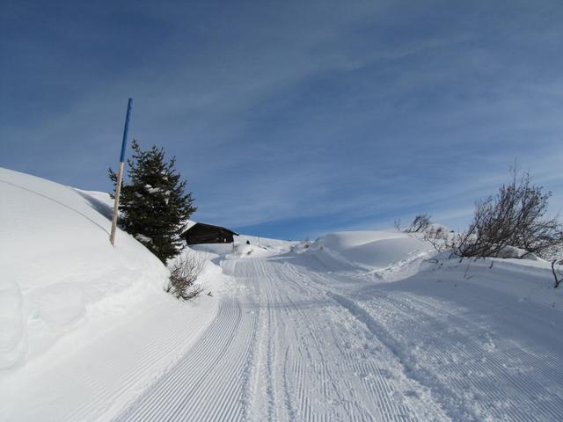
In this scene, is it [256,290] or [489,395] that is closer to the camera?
[489,395]

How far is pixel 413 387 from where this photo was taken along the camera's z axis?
132 inches

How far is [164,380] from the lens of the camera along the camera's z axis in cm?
368

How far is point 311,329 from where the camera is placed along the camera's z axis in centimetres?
576

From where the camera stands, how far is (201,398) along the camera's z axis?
127 inches

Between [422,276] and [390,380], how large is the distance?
618 cm

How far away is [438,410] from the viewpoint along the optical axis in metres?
2.90

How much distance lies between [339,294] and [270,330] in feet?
12.4

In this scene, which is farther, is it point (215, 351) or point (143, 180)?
point (143, 180)

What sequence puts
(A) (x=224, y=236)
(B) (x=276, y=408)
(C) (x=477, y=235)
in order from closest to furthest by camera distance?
(B) (x=276, y=408)
(C) (x=477, y=235)
(A) (x=224, y=236)

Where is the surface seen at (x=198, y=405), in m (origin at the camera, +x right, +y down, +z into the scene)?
(-0.84, 1.96, 3.10)

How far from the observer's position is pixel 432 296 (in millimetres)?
7023

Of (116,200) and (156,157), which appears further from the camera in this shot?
(156,157)

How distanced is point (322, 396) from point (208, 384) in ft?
4.32

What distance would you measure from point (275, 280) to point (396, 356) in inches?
376

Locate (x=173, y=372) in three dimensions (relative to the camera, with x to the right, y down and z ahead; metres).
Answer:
(-1.37, 2.05, 3.92)

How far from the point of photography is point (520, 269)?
19.6 feet

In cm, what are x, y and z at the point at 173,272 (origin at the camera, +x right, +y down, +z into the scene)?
(-329, 186, 941)

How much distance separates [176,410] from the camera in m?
3.01

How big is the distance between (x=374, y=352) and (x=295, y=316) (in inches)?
102

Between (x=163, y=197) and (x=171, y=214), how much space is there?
70cm

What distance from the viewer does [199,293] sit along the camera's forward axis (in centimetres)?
946

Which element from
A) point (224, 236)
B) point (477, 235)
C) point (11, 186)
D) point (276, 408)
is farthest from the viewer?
point (224, 236)
